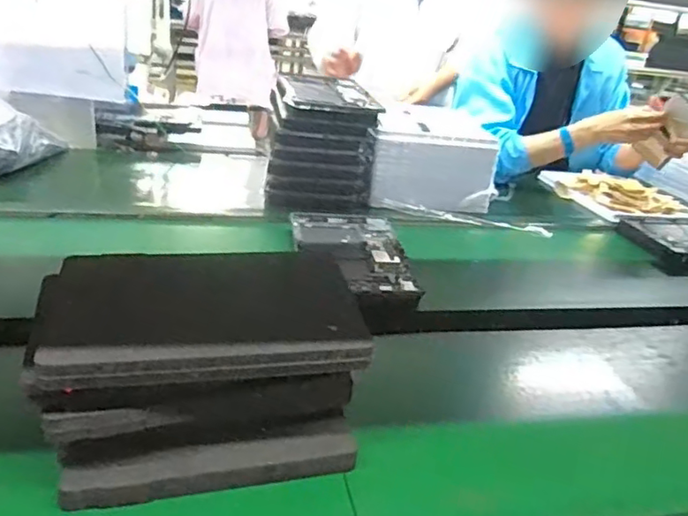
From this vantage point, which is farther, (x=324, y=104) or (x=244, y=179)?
(x=244, y=179)

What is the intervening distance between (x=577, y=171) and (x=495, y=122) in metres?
0.26

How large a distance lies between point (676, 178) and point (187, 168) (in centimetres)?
110.0

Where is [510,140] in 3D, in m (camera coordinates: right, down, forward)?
(0.360, -0.255, 1.265)

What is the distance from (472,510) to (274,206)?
676 mm

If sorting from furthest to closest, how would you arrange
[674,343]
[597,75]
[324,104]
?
[597,75], [324,104], [674,343]

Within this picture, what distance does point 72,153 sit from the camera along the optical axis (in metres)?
1.19

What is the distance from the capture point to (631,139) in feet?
3.95

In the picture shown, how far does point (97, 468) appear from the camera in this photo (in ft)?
1.54

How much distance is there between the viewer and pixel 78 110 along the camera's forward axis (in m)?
1.18

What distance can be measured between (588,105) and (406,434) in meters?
1.08

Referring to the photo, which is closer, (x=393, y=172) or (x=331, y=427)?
(x=331, y=427)

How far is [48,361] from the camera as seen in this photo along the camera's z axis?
40.4 cm

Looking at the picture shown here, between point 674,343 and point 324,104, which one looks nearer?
point 674,343

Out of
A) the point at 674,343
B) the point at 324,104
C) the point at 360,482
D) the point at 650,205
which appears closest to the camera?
the point at 360,482

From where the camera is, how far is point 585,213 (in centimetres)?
118.8

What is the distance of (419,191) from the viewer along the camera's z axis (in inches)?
42.23

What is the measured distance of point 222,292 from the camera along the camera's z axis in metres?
0.61

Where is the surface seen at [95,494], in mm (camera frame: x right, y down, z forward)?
(-193, 183, 453)

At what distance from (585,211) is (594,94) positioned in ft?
1.12

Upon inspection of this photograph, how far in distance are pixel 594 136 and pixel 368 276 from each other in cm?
68.3

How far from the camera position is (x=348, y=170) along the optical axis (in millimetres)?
1040

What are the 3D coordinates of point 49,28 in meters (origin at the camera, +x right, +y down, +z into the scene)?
(-0.581, -0.453, 1.154)
